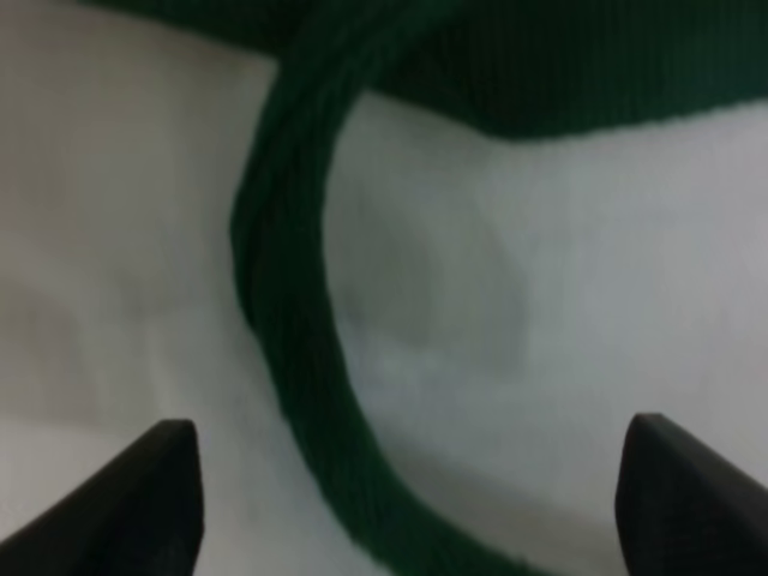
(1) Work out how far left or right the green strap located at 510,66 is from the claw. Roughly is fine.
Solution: 23 mm to the right
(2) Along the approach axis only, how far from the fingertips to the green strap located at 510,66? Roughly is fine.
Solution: ~61 mm
